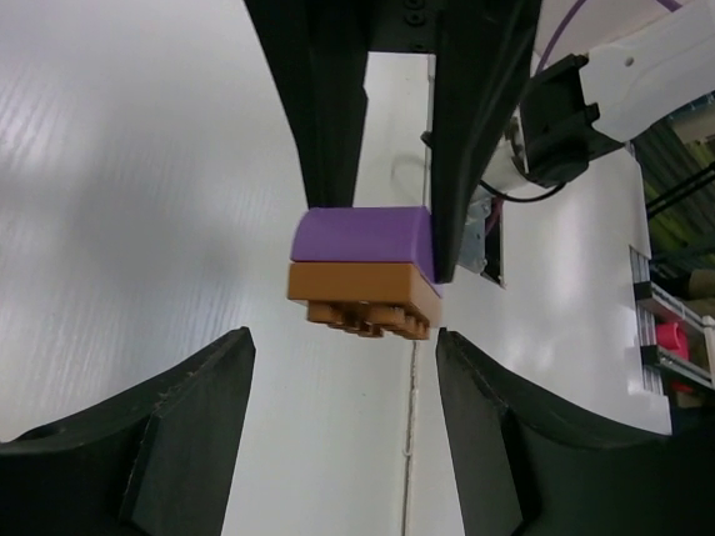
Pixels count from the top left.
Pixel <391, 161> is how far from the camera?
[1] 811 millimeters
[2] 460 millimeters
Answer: 2
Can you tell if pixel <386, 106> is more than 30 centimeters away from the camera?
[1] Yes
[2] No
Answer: 1
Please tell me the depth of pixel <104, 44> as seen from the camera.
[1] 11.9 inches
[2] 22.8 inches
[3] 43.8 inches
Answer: 1
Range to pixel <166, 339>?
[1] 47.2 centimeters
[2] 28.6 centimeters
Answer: 2
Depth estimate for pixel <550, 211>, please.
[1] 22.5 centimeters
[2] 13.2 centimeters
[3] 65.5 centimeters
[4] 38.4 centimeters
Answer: 3
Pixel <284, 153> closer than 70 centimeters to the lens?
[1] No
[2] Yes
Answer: 2
